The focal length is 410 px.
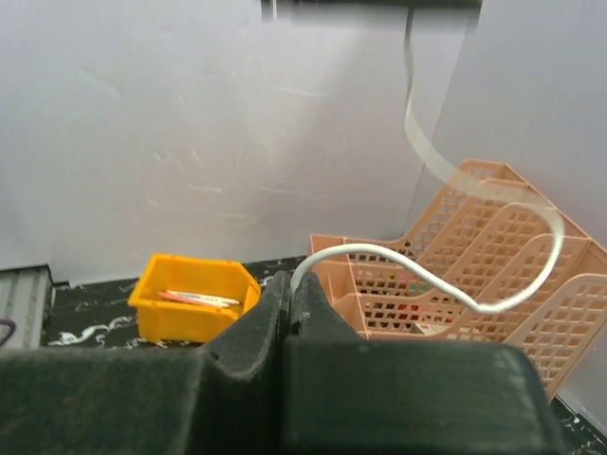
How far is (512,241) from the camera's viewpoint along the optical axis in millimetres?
601

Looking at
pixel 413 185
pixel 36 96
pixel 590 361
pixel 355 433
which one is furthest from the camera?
pixel 413 185

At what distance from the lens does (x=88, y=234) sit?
70.6 cm

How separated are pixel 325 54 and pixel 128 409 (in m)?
0.726

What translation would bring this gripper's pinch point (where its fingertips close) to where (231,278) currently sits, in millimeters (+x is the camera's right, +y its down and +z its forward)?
(-114, 65, 533)

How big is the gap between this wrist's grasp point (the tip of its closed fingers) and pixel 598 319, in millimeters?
485

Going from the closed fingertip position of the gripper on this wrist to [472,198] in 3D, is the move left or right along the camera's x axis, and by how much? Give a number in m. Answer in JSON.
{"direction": "right", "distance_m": 0.276}

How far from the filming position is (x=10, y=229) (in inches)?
25.77

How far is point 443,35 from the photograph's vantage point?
0.750 m

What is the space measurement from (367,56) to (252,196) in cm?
32.6

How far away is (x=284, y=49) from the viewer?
25.96 inches

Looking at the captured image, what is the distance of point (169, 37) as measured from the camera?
59.1 cm

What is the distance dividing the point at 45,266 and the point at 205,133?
356 mm

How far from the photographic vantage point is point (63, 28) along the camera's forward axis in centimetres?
54.1

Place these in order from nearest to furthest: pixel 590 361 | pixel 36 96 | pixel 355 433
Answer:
pixel 355 433 < pixel 36 96 < pixel 590 361

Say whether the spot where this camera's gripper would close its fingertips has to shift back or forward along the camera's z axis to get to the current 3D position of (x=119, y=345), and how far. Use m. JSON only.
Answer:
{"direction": "forward", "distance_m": 0.449}

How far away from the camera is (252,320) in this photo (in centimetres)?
9.5

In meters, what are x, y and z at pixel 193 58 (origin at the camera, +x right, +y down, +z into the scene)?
(-0.164, -0.252, 0.617)

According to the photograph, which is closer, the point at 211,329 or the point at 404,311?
the point at 211,329

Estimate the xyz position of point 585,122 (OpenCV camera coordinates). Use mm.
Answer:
(422, -157, 597)

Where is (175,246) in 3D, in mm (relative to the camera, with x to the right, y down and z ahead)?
(-240, 37, 784)

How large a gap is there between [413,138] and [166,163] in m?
0.491

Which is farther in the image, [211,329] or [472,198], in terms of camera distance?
[472,198]

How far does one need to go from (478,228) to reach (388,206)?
10.94 inches

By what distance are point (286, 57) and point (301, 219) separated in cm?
32.3

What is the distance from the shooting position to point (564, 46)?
617mm

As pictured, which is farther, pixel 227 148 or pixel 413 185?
pixel 413 185
